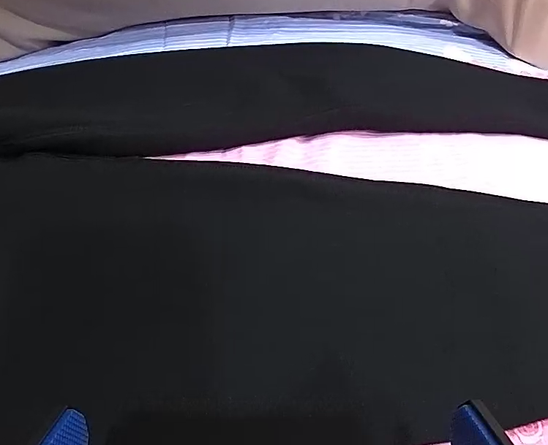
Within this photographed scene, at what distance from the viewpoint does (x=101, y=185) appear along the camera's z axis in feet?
0.803

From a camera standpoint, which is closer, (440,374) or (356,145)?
(440,374)

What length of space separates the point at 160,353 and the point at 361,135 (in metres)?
0.222

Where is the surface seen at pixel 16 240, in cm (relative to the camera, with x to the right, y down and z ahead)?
(-13.2, 0.6, 20.8)

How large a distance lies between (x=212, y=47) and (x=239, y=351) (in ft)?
1.069

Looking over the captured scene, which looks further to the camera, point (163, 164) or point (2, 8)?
point (2, 8)

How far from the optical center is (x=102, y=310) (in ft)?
0.591

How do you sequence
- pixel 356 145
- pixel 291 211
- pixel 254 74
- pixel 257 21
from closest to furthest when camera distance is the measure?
pixel 291 211
pixel 356 145
pixel 254 74
pixel 257 21

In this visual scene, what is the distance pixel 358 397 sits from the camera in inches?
6.31

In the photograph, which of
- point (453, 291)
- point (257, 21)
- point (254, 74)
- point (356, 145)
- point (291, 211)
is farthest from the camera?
point (257, 21)

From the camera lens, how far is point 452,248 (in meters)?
0.224

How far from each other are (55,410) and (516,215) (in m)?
0.266

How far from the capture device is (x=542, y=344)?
0.181m

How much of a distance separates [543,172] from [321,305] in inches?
9.30

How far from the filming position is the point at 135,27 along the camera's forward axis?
0.468 meters

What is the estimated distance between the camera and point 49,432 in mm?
88

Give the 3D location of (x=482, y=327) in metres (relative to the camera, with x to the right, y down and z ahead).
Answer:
(0.095, 0.046, 0.187)

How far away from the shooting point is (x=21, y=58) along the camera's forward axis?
0.455m

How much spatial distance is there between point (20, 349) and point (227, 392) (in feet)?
0.292

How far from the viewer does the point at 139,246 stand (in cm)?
21.0

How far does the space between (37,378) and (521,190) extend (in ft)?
1.010

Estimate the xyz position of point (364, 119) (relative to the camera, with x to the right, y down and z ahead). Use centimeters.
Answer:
(6.6, -7.7, 32.4)

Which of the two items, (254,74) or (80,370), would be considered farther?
(254,74)
